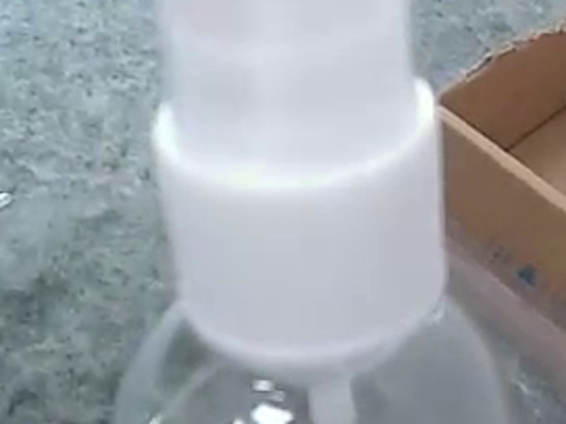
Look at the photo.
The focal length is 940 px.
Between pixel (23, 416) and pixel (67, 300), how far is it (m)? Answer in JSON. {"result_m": 0.039}
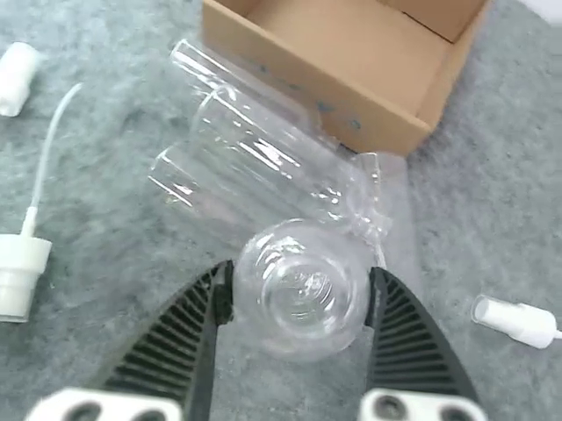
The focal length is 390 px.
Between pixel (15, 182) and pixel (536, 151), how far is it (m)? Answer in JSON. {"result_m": 0.357}
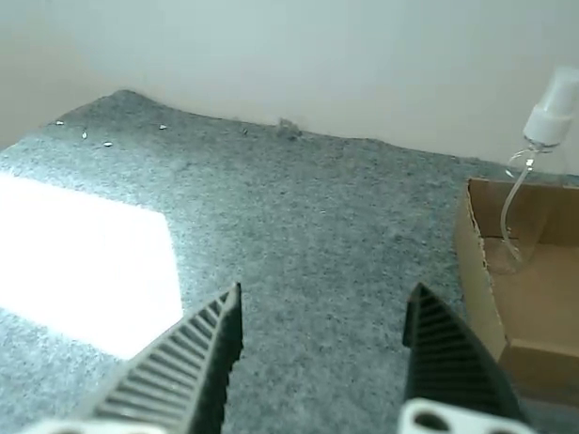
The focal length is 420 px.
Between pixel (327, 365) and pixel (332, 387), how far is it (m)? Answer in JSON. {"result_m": 0.017}
